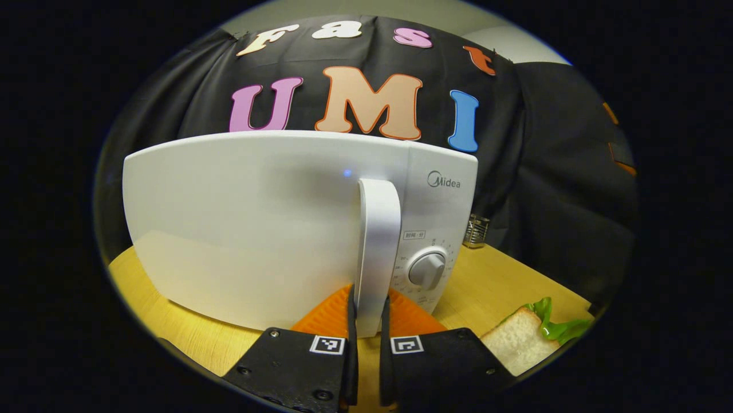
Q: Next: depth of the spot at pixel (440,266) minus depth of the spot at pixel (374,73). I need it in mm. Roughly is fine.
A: About -320 millimetres
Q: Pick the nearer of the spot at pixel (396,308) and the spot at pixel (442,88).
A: The spot at pixel (396,308)
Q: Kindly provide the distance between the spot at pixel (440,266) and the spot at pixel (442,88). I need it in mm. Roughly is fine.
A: About 699 millimetres
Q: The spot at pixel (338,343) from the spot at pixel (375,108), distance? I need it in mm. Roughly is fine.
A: About 599 millimetres
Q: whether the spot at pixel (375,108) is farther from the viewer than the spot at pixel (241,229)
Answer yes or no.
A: Yes
